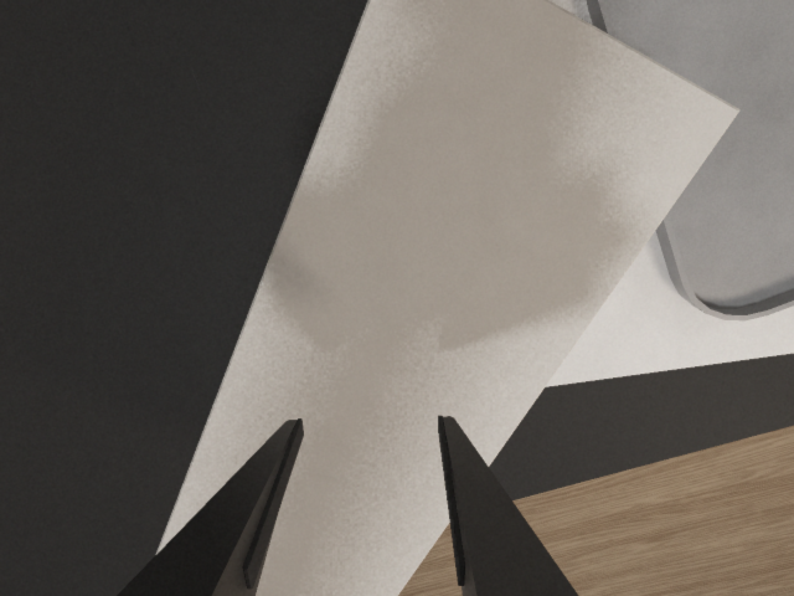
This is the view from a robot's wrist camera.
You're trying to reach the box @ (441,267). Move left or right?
Right.
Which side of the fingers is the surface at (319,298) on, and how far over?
Left: 1.8 cm.
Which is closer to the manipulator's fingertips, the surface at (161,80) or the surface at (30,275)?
The surface at (161,80).
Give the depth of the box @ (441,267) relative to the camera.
13.2 cm.
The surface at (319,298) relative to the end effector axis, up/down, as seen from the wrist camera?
Up: 2.4 cm.
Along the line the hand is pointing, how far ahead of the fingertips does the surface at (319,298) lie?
3.3 cm.
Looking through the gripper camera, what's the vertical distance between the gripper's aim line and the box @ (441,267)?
Up: 3.5 cm.
